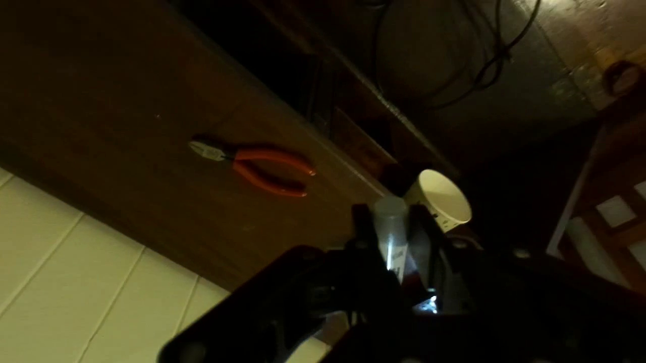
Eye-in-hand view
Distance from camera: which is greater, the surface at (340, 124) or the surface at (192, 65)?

The surface at (340, 124) is more distant.

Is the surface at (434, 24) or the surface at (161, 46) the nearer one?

That's the surface at (161, 46).

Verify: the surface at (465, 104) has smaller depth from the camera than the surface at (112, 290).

No.

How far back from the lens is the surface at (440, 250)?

Close to 12.8 cm.

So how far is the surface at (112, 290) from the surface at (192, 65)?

roughly 28.6 cm

